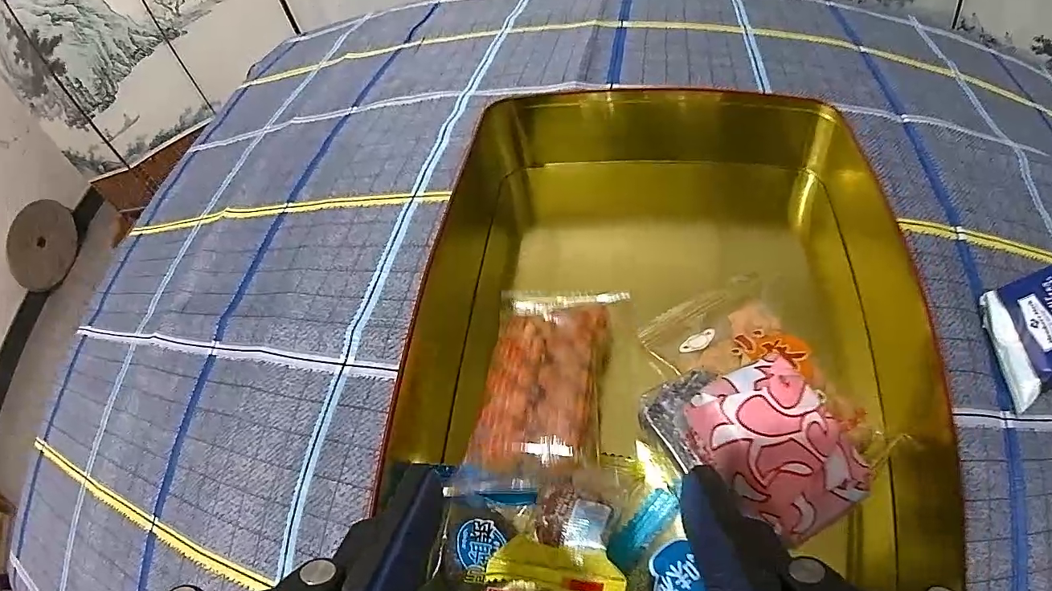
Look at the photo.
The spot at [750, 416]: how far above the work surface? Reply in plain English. Relative to the work surface, the height of the spot at [750, 416] is 6 centimeters.
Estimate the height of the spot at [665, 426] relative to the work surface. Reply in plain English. Relative to the work surface, the height of the spot at [665, 426] is 4 centimeters.
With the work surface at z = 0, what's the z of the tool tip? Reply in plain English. To bring its tips level with the work surface, the hand must descend 5 centimeters.
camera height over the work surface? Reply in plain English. The camera is 18 centimeters above the work surface.
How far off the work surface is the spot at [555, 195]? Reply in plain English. Relative to the work surface, the height of the spot at [555, 195] is 0 centimeters.
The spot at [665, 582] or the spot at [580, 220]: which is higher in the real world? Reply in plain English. The one that's higher is the spot at [665, 582].
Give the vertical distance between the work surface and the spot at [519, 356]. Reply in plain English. The spot at [519, 356] is 2 centimeters above the work surface.
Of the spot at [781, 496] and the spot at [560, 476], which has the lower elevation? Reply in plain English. The one that's lower is the spot at [560, 476].
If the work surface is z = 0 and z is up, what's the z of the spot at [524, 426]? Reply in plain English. Measured up from the work surface, the spot at [524, 426] is at 2 centimeters.
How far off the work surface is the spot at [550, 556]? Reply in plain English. Measured up from the work surface, the spot at [550, 556] is at 3 centimeters.
